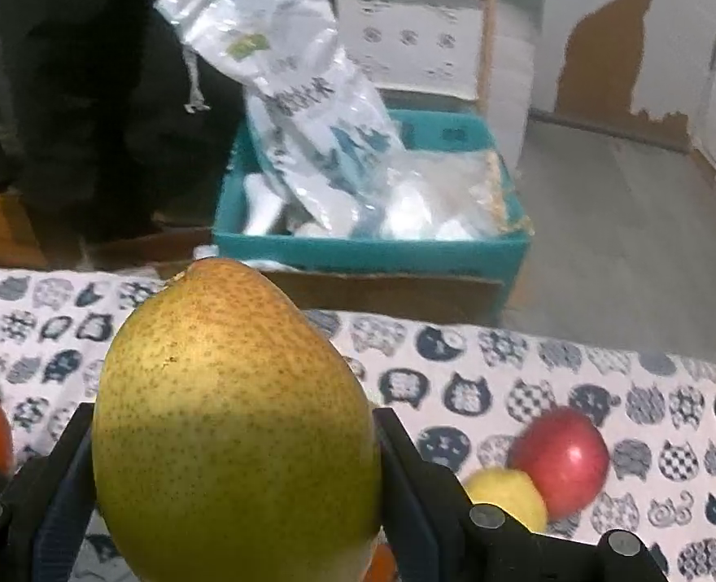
Depth ordering question: pixel x=111, y=67 in front of pixel x=240, y=332 relative to the camera?
no
Depth ordering question: pixel x=322, y=104 in front of pixel x=129, y=509 relative to the camera?
no
Depth ordering question: pixel x=446, y=159 in front of pixel x=430, y=433 relative to the camera?
no
What's the camera's distance to pixel x=23, y=506?
~0.064 m
What's the straight distance from pixel x=446, y=159 over to pixel x=23, y=506?
~0.515 m
